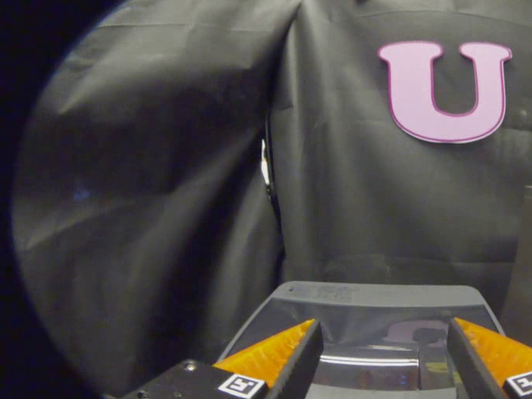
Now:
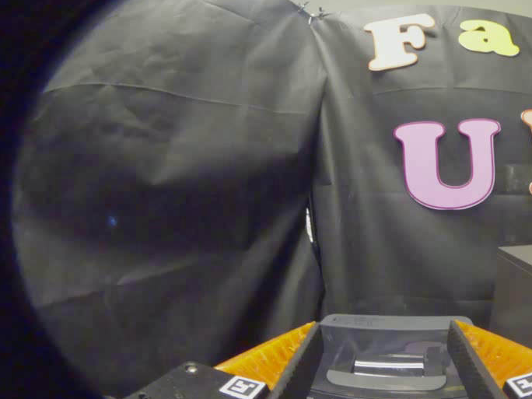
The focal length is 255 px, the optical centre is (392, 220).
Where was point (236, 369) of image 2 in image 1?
on the gripper
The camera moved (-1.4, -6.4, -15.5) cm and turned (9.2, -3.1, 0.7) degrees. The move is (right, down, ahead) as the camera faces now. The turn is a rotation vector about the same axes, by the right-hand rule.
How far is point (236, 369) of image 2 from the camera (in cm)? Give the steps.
Match in image 1: it moves with the camera, so can't triangulate
Depth ~ 7.5 cm
